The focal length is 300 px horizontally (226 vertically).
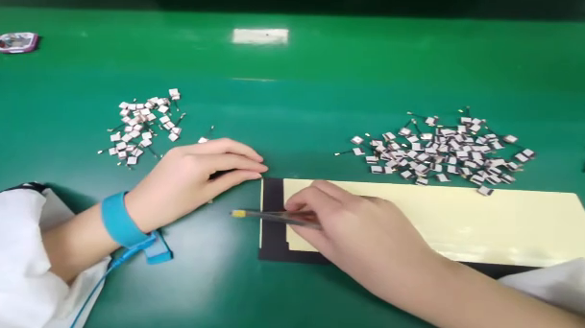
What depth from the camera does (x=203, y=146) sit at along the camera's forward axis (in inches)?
9.12

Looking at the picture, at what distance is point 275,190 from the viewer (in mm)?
283

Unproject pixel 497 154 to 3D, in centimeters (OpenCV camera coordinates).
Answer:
(18.2, -1.6, 32.5)

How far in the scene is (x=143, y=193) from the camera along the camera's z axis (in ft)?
0.72

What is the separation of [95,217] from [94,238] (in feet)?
0.06

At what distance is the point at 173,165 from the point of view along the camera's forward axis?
0.705ft

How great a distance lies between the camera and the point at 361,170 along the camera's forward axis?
0.989 ft

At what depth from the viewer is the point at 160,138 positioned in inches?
10.93

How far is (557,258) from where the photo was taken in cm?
31.0

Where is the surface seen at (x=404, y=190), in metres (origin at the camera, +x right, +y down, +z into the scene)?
(0.093, 0.027, 0.302)

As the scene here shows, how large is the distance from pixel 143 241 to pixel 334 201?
0.496 feet

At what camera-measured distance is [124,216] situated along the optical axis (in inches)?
8.40

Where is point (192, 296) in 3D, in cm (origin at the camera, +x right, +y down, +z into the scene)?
(-7.9, 13.2, 24.8)

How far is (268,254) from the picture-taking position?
10.59 inches
